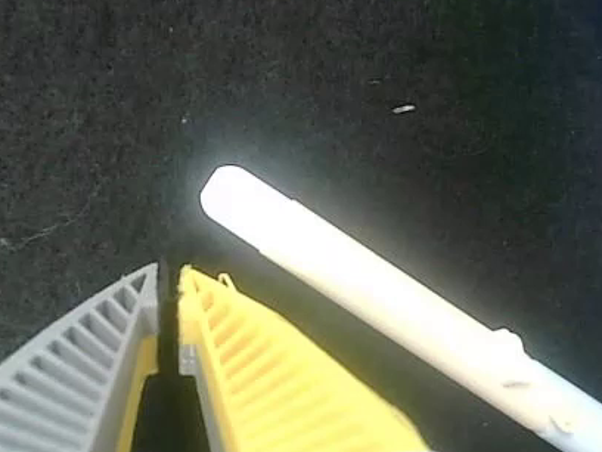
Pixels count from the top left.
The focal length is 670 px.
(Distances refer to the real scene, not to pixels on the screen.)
Now find how far pixel column 405, row 290 is from pixel column 198, row 421. Answer: I get 1.9 in.
Please report the distance between the lens and pixel column 561, row 415. Answer: About 5.5 in.
What's the distance to pixel column 405, row 290 from the camera position? Answer: It's roughly 5.3 in from the lens.
